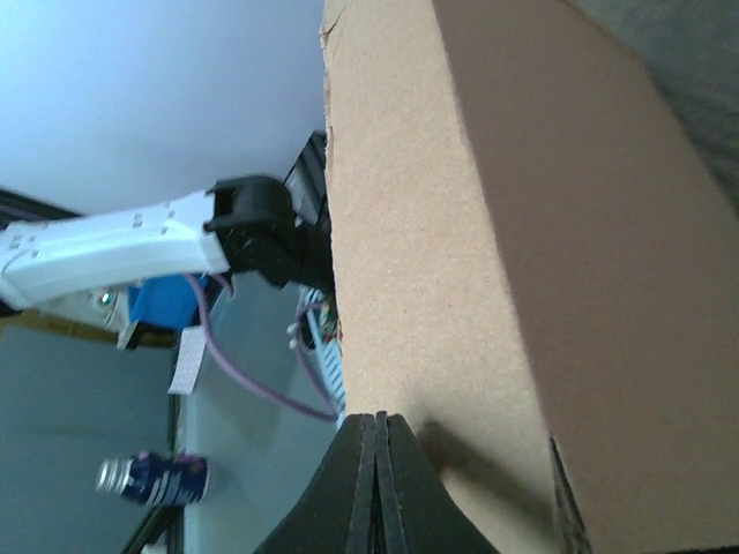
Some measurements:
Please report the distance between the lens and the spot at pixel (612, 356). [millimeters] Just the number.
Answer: 100
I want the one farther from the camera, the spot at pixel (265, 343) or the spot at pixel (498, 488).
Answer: spot at pixel (265, 343)
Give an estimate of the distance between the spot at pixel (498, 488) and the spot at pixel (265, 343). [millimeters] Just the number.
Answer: 560
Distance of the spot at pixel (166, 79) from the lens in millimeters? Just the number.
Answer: 599
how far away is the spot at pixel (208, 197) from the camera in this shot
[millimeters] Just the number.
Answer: 401
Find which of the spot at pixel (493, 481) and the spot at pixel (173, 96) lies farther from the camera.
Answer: spot at pixel (173, 96)
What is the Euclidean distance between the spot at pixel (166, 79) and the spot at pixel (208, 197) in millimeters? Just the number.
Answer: 305
